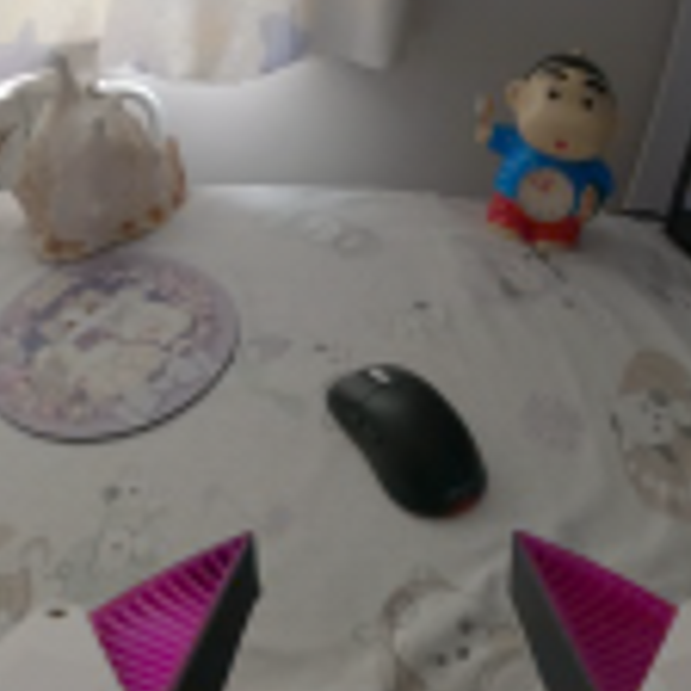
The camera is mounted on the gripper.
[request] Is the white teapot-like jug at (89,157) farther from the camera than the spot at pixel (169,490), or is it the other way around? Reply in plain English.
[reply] In this photo, of the white teapot-like jug at (89,157) and the spot at pixel (169,490), the more distant one is the white teapot-like jug at (89,157).
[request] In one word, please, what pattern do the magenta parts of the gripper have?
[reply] Striped
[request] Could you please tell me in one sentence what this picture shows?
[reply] A black computer mouse lies on a cloth-covered table, with a cartoon figurine, a round patterned mat and a pale ornamental object behind it, and gripper fingers at the bottom edge.
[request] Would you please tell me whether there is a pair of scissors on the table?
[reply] No, there are no scissors on the table.
